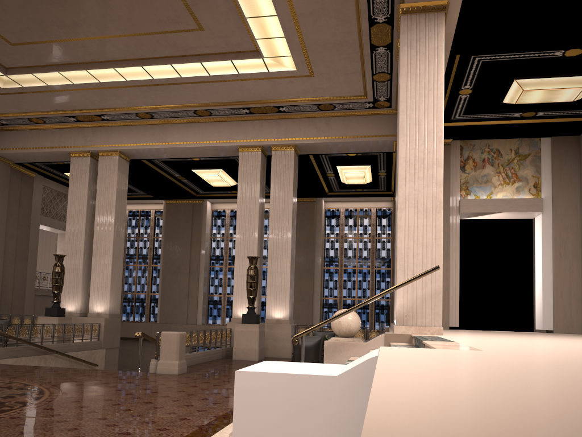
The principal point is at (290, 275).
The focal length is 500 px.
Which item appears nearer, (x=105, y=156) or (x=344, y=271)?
(x=105, y=156)

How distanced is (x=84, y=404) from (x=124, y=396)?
70cm

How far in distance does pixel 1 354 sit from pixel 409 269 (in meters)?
9.36

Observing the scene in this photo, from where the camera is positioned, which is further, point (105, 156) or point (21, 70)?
point (105, 156)

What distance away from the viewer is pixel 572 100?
11.5 metres

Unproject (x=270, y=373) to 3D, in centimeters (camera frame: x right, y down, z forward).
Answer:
(-13, 63, 323)

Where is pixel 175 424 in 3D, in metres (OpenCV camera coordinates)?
(-1.22, 1.57, 5.30)

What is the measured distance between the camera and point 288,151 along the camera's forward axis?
15165mm

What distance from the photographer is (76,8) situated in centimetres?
1047

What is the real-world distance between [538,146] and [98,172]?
13348 mm

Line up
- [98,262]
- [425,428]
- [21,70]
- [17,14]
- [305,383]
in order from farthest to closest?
[98,262], [21,70], [17,14], [305,383], [425,428]

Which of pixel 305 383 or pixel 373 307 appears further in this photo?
pixel 373 307

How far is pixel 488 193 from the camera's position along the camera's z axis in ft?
46.0

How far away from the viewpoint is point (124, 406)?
6.22 metres

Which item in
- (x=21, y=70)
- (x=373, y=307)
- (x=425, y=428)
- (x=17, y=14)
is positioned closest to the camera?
(x=425, y=428)

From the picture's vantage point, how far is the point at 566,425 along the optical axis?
103 centimetres

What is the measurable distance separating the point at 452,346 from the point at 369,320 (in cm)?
1732

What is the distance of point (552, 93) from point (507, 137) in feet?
9.28

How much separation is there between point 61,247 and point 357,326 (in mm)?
17546

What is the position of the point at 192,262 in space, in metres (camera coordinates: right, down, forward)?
(-4.45, -0.63, 22.60)

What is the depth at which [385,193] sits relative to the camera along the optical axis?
68.9ft

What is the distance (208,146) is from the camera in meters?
15.5

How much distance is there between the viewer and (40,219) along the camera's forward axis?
1954cm
